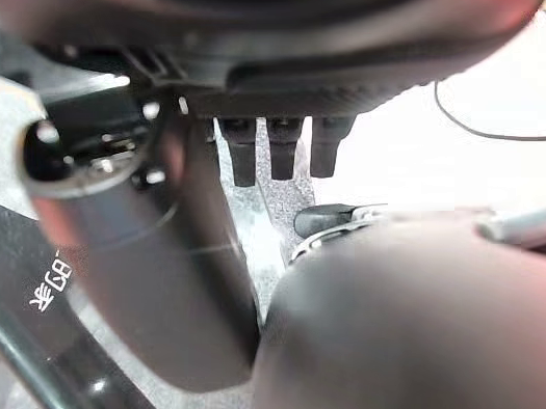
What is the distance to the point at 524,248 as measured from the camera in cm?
10.0

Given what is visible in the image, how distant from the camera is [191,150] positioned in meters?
0.06

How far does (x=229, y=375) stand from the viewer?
8.5cm

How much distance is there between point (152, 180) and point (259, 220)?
0.50 m

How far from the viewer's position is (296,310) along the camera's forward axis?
0.11 metres

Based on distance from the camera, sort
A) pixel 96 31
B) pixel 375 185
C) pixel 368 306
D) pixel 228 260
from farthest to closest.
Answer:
pixel 375 185
pixel 368 306
pixel 228 260
pixel 96 31

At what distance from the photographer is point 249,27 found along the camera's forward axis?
0.04 m

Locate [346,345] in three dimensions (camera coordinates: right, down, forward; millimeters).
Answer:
(20, 39, 88)

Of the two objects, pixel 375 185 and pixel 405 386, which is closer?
pixel 405 386

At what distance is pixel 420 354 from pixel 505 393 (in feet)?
0.06

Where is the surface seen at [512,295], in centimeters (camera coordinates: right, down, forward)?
(5.9, 2.3, 8.1)

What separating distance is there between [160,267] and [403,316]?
6.6 cm

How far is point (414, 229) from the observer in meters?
0.12

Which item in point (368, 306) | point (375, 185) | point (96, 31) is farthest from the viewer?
point (375, 185)

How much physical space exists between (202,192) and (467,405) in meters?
0.07

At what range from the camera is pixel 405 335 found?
0.08 m

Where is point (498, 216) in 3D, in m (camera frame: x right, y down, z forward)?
(0.077, 0.004, 0.113)

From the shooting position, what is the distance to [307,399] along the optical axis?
0.08m

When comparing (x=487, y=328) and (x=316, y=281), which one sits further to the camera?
(x=316, y=281)

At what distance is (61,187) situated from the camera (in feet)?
0.14

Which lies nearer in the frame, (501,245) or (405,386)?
(405,386)

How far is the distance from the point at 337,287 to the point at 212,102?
7.2 centimetres
